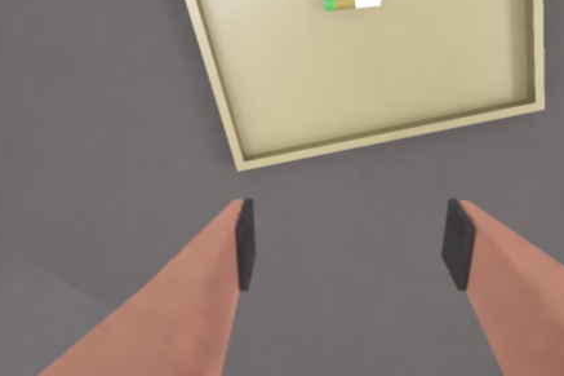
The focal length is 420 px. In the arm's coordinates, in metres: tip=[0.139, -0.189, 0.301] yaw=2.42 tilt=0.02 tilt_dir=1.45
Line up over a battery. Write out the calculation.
Battery: at (352, 1)
Spot straight below the gripper: (320, 56)
Gap right in the picture: about 0.025 m
Gap up in the picture: about 0.044 m
Picture right, in the arm's axes = (cos(yaw), sin(yaw)) = (cos(2.42), sin(2.42)) = (-0.751, 0.661)
Picture up, in the arm's axes = (-sin(yaw), cos(yaw)) = (-0.661, -0.751)
Move = gap right * picture right + gap up * picture up = 0.025 * (-0.751, 0.661) + 0.044 * (-0.661, -0.751) = (-0.048, -0.017) m
Goal = tip + move = (0.139, -0.189) + (-0.048, -0.017) = (0.091, -0.206) m
Distance to move = sqrt((-0.048)^2 + (-0.017)^2) = 0.051 m
Lined up before moving (within 0.02 m)? 0.051 >= 0.02, so no
